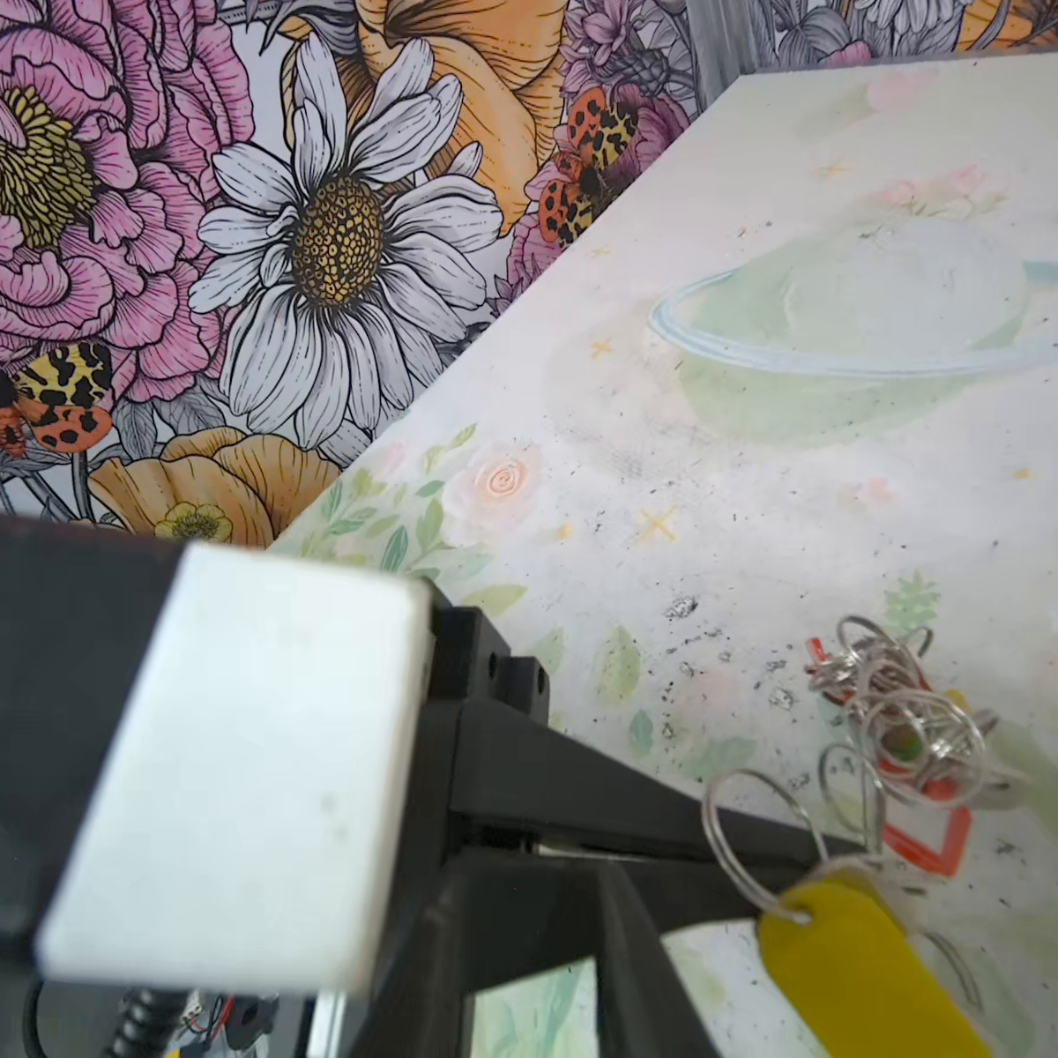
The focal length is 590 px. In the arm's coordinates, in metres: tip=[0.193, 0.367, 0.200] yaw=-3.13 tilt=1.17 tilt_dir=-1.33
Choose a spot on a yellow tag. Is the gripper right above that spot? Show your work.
Yellow tag: pixel (843, 964)
Going straight down, the gripper lands at: (522, 899)
Error right in the picture ~ 0.042 m
Error up in the picture ~ -0.008 m
Picture right, in the arm's axes = (cos(yaw), sin(yaw)) = (cos(-3.13), sin(-3.13)) = (-1.000, -0.012)
Picture up, in the arm's axes = (-sin(yaw), cos(yaw)) = (0.012, -1.000)
Move = error right * picture right + error up * picture up = 0.042 * (-1.000, -0.012) + (-0.008) * (0.012, -1.000) = (-0.042, 0.007) m
New position = tip + move = (0.193, 0.367) + (-0.042, 0.007) = (0.151, 0.374) m
Distance to move = sqrt((-0.042)**2 + 0.007**2) = 0.043 m
Lined up (within 0.02 m)? 0.043 >= 0.02, so no
